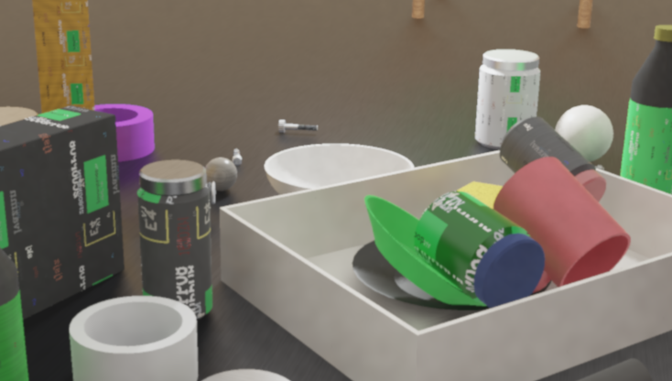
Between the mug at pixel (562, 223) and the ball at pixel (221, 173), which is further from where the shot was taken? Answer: the ball
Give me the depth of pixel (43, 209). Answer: 88.2cm
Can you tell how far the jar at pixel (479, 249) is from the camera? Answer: 80.9cm
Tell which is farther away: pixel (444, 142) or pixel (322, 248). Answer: pixel (444, 142)
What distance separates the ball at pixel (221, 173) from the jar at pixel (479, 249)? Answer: 46.2cm
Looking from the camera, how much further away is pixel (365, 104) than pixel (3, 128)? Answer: 72.4cm
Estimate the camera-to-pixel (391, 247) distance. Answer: 85.5cm
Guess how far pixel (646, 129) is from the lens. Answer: 114.4cm
